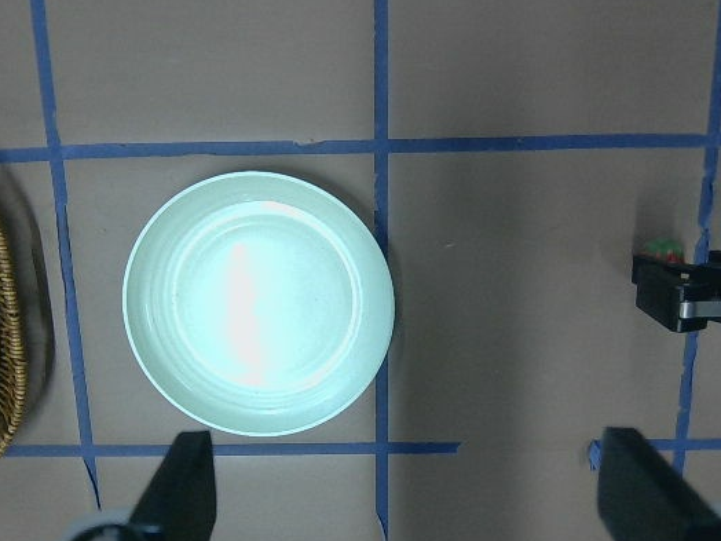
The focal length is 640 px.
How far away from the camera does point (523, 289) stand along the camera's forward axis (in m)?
0.484

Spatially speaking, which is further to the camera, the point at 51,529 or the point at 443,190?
the point at 51,529

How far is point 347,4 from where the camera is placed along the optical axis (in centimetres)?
44.6

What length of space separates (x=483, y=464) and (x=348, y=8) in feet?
1.174

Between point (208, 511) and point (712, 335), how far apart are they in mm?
464

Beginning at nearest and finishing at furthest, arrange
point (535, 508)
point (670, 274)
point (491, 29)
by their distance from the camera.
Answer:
1. point (670, 274)
2. point (491, 29)
3. point (535, 508)

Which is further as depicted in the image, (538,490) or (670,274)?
(538,490)

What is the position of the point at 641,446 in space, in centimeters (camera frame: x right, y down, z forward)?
(5.8, 3.6, 13.2)

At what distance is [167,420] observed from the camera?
50.6 cm

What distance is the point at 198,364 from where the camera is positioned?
19.18 inches

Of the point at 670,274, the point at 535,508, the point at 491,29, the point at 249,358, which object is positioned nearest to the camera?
the point at 670,274

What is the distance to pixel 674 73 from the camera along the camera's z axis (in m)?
0.454

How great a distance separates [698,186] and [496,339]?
183mm

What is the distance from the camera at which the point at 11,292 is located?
17.71 inches

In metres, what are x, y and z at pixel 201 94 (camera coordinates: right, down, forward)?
(-0.112, -0.124, 0.458)

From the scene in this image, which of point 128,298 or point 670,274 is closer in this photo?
point 670,274

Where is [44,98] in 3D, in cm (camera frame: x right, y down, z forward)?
(-22.4, -12.2, 45.9)

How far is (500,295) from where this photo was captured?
1.592 feet

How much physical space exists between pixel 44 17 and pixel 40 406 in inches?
11.43

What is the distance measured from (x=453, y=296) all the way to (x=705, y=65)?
0.238 m

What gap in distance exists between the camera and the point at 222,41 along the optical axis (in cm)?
45.1

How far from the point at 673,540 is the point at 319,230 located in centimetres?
37.2

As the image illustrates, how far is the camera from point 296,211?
18.15 inches
